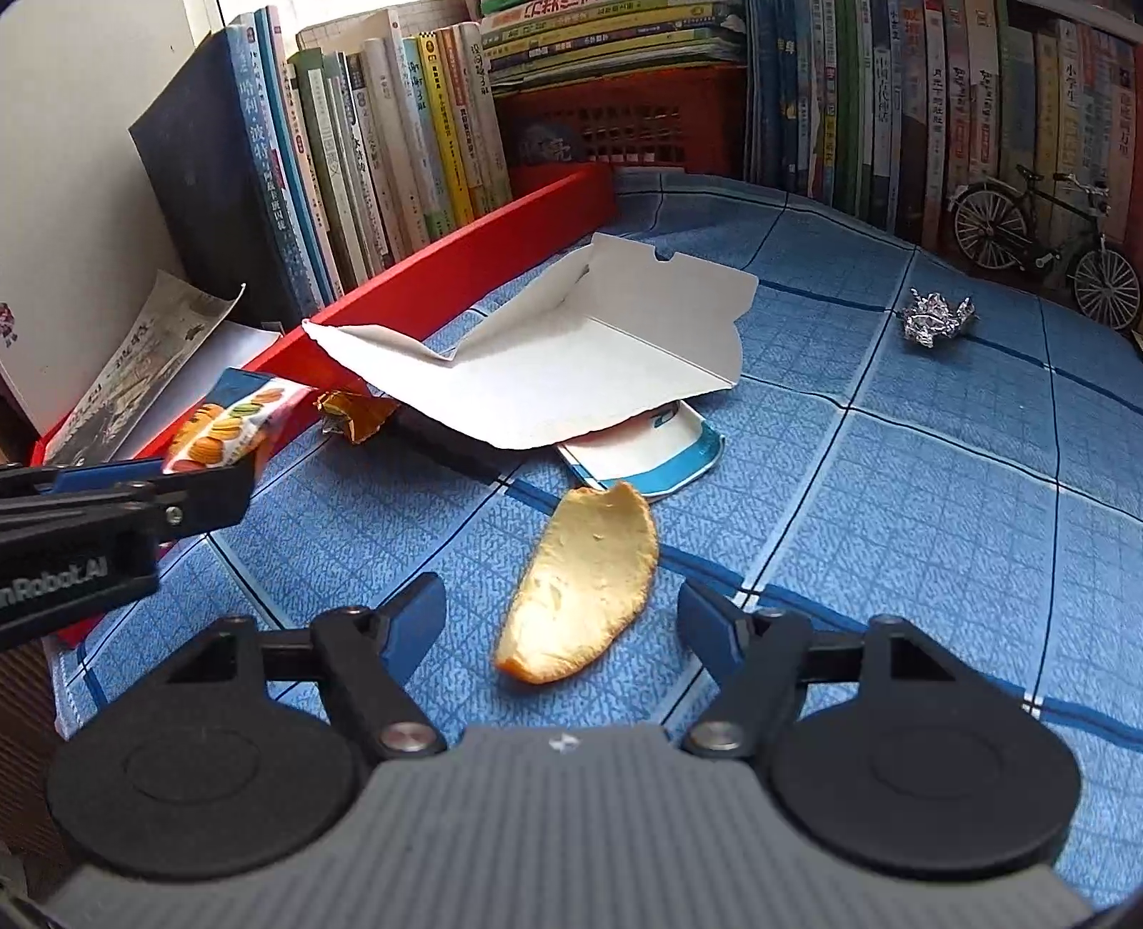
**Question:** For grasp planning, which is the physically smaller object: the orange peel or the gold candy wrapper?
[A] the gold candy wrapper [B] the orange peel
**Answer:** A

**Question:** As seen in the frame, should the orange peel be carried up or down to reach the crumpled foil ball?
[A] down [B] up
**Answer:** B

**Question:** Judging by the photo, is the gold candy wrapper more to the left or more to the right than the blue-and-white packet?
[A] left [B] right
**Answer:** A

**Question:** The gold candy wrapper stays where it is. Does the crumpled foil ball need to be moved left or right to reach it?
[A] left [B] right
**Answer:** A

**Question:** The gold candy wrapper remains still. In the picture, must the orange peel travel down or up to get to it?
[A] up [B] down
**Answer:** A

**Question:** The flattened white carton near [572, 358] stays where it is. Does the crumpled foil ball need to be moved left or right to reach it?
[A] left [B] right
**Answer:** A

